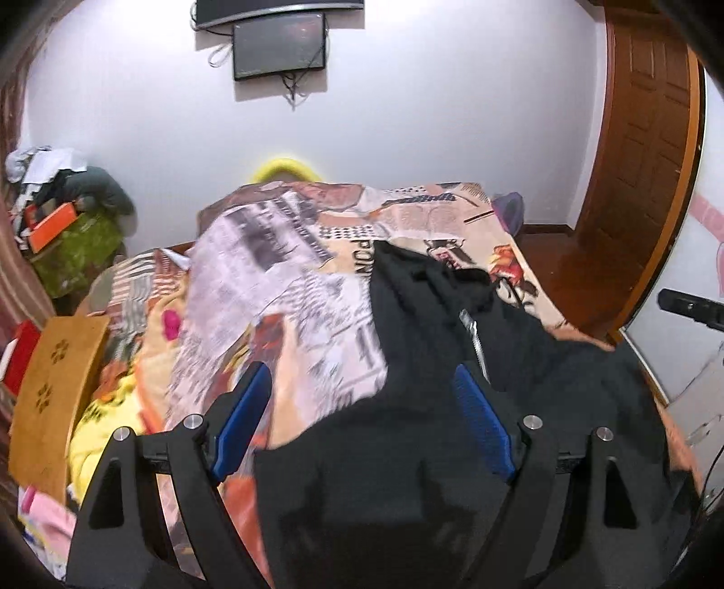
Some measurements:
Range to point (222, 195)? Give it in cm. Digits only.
118.9
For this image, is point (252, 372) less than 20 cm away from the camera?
yes
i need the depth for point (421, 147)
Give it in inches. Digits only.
49.2
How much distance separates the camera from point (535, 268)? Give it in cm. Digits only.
142.0
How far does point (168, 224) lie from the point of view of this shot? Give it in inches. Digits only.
46.8
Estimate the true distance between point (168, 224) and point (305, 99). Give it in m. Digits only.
0.944
